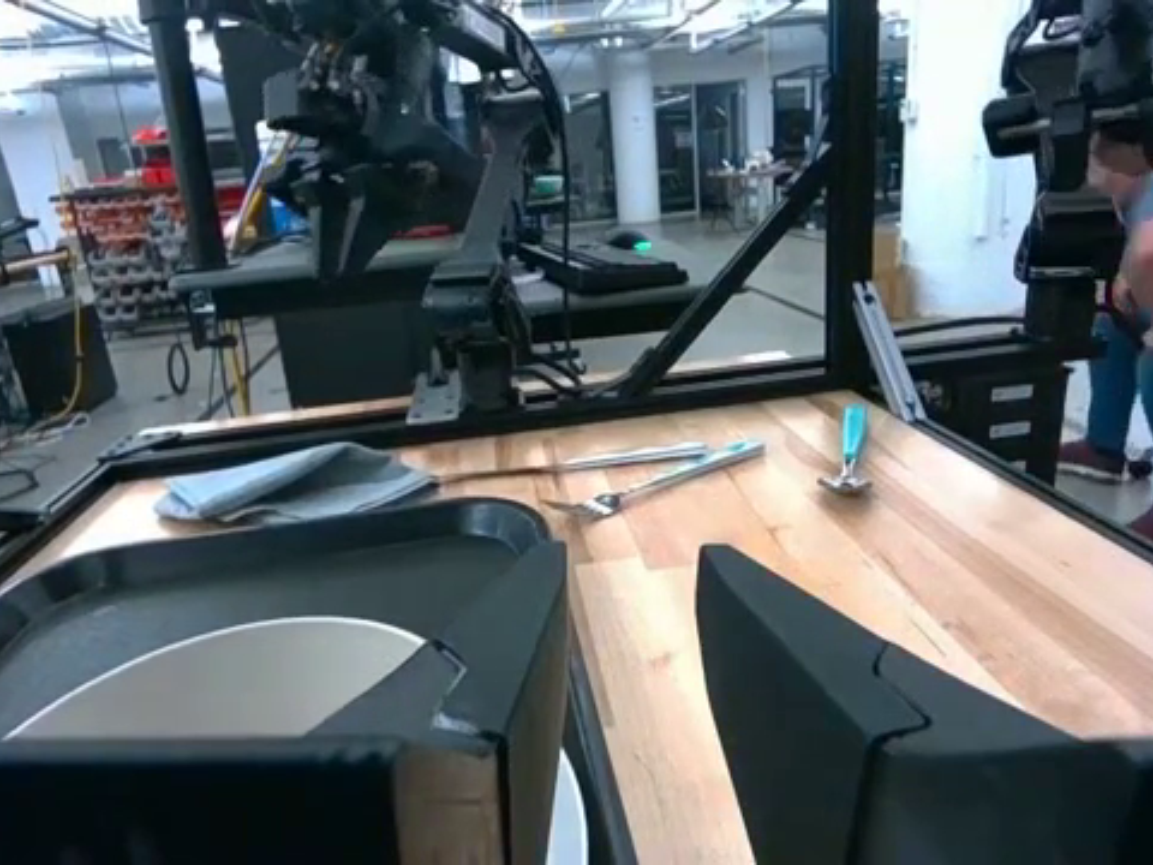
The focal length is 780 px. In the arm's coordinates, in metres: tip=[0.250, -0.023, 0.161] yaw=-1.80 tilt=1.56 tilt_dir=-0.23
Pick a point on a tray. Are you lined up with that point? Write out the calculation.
Tray: at (392, 565)
Going straight down, the gripper lands: below the picture
Error right in the picture ≈ -0.143 m
Error up in the picture ≈ 0.356 m
Picture right, in the arm's axes = (cos(yaw), sin(yaw)) = (cos(-1.80), sin(-1.80)) = (-0.227, -0.974)
Picture up, in the arm's axes = (-sin(yaw), cos(yaw)) = (0.974, -0.227)
Move = error right × picture right + error up × picture up = -0.143 × (-0.227, -0.974) + 0.356 × (0.974, -0.227) = (0.379, 0.058) m
Goal = tip + move = (0.250, -0.023) + (0.379, 0.058) = (0.629, 0.035) m
Length of the move = √(0.379² + 0.058²) = 0.383 m
Lined up (within 0.02 m)? 0.383 ≥ 0.02, so no
